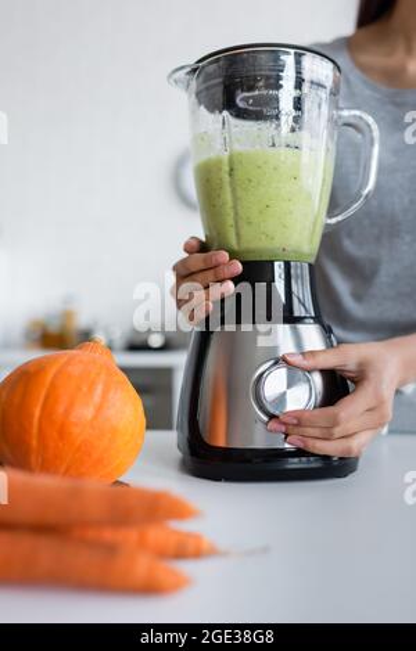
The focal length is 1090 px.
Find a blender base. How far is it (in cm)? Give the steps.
Pixel: (272, 468)
Endpoints: (186, 470), (357, 467)
Span in pixels = √((357 - 186)² + (470 - 467)²) = 171 px
Real span ≈ 15.0 cm
Depth = focal length × real span / span in pixels = 1090 × 15.0 / 171 = 95.6 cm
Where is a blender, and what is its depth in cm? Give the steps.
Pixel: (273, 247)
Endpoints: (253, 479), (278, 47)
Span in pixels = √((278 - 253)² + (479 - 47)²) = 433 px
Real span ≈ 39.8 cm
Depth = focal length × real span / span in pixels = 1090 × 39.8 / 433 = 100.2 cm
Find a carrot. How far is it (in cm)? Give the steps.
Pixel: (149, 539)
Endpoints: (67, 529), (215, 547)
Span in pixels = √((215 - 67)² + (547 - 529)²) = 149 px
Real span ≈ 10.0 cm
Depth = focal length × real span / span in pixels = 1090 × 10.0 / 149 = 73.2 cm
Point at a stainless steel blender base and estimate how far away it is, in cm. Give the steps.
Pixel: (258, 388)
Endpoints: (230, 479), (291, 263)
Span in pixels = √((291 - 230)² + (479 - 263)²) = 224 px
Real span ≈ 20.0 cm
Depth = focal length × real span / span in pixels = 1090 × 20.0 / 224 = 97.3 cm
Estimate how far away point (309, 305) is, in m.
1.00
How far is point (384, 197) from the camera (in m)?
1.35
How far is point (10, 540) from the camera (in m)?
0.70
